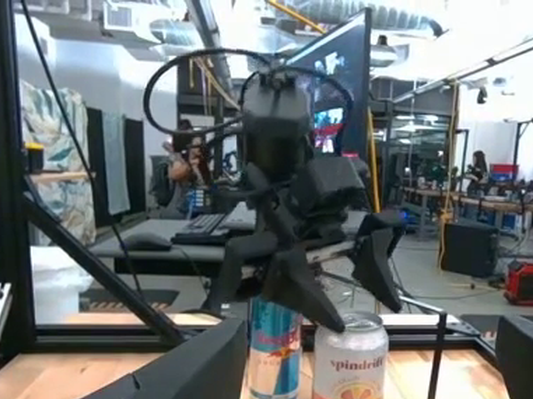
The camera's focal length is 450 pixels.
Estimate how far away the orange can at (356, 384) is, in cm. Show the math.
Real span ~ 6.2 cm
Edges: (314, 382), (382, 386)
Apparent span = sqrt((382 - 314)**2 + (386 - 382)**2) = 68 px
Distance from the camera = focal length * real span / apparent span = 450 * 6.2 / 68 = 41.0 cm
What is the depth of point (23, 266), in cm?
65.5
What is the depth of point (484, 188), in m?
5.194
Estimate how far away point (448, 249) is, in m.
4.895
